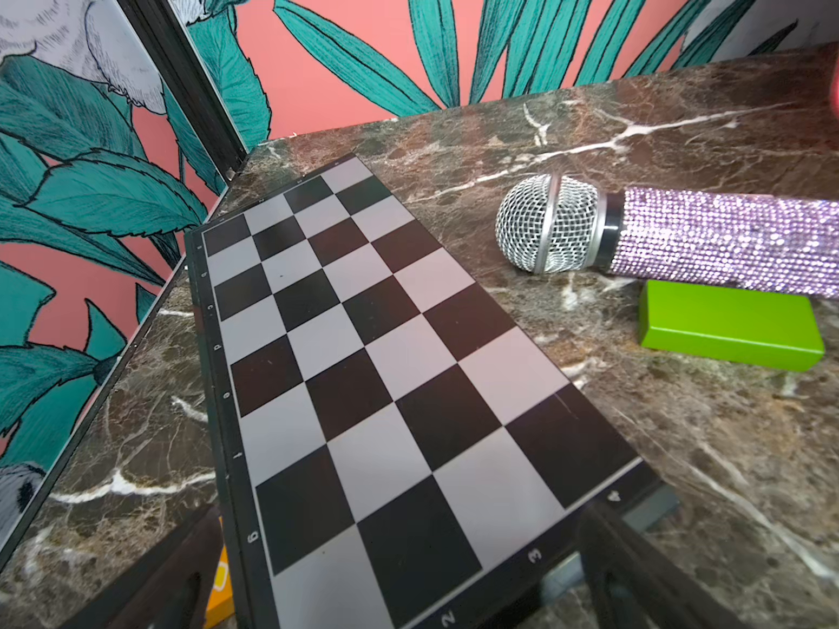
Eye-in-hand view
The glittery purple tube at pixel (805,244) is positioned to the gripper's right.
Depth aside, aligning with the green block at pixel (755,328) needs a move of 0.151 m right and 0.014 m up.
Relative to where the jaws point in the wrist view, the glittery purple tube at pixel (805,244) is 0.044 m up.
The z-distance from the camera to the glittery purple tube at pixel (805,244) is 0.151 m.
